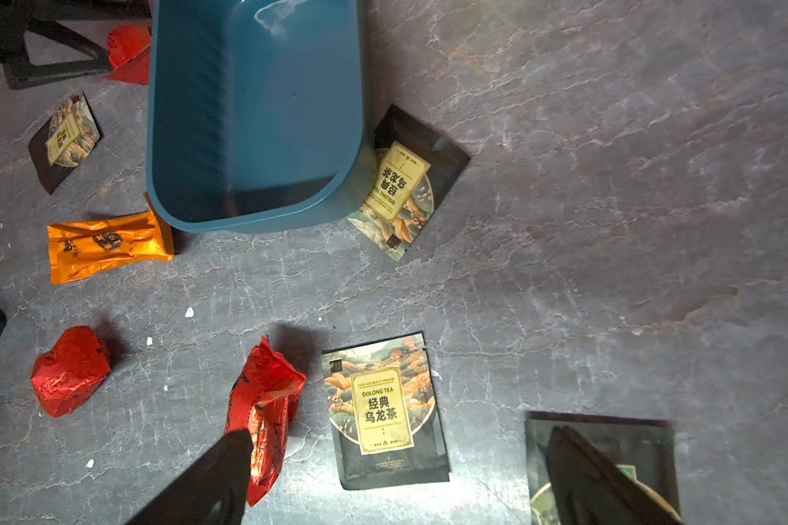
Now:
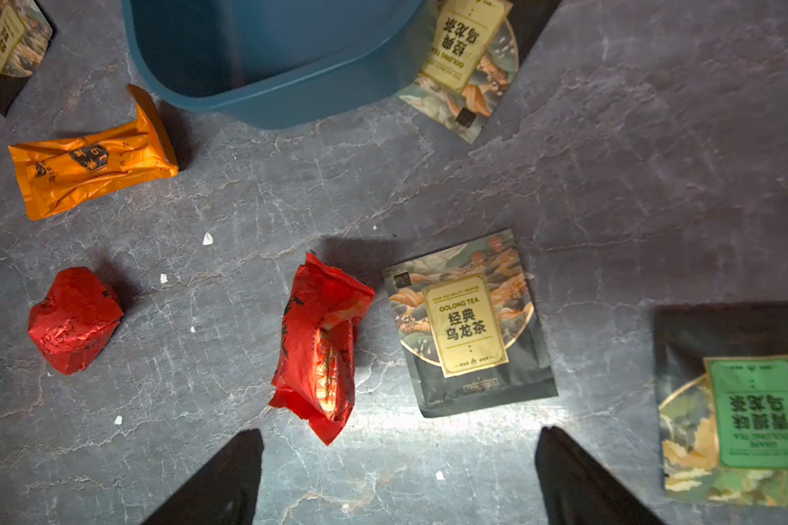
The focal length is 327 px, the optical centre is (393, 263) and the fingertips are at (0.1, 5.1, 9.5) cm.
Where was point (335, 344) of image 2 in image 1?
[268, 418]
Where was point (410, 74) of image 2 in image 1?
[356, 206]
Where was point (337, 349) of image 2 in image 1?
[270, 423]
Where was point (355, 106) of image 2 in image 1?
[314, 224]
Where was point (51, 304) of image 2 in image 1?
[53, 357]
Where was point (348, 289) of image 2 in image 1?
[287, 371]
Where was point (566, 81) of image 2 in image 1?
[468, 223]
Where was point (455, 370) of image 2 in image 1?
[370, 449]
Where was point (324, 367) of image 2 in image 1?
[255, 437]
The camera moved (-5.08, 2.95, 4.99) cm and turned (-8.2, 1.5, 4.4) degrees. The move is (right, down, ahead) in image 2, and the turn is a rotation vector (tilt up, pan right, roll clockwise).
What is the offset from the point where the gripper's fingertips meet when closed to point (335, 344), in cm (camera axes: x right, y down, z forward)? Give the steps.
Match in image 1: (268, 418)
Lens distortion: small
Corrected for the turn = (268, 418) rotated by (8.2, -1.5, -4.4) degrees = (275, 374)
Shift in x = 275 - 335 = -60 px
Pixels from centre = 275 - 393 = -118 px
Depth = (focal length * move right - pixels from centre * move ahead) / shift = (327 * (-5.08) - (-118) * 4.99) / (-60) = (-1661.16 - (-588.82)) / (-60) = -1072.34 / (-60) = 17.9 cm
Right of the camera ~ -3.2 cm
Down from the camera ~ 4.1 cm
From the fingertips = (right, down, depth) - fingertips = (-3.2, 4.1, 17.9) - (0.1, 5.1, 9.5) = (-3.3, -1.0, 8.4) cm
Between the fingers? no
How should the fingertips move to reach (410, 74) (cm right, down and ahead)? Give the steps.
Match in image 1: (356, 206)
Lens distortion: small, but non-square pixels can throw off triangulation
Depth ~ 18.3 cm
Right of the camera ~ 0.9 cm
Down from the camera ~ -9.8 cm
From the fingertips = (right, down, depth) - fingertips = (0.9, -9.8, 18.3) - (0.1, 5.1, 9.5) = (0.8, -14.9, 8.8) cm
Between the fingers? no
